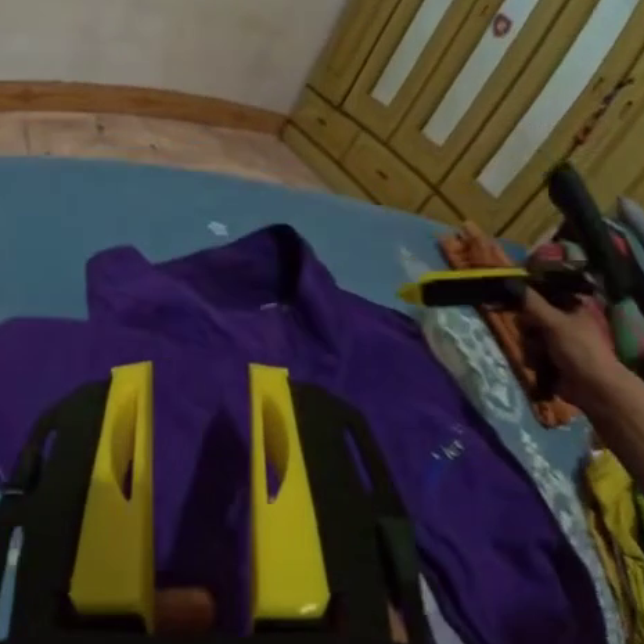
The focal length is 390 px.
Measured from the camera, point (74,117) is 1.49 meters away.
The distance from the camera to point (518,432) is 0.56 meters.
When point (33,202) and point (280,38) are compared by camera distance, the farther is point (280,38).
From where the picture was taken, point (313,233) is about 0.55 meters away.
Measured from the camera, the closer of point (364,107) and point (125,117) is point (125,117).
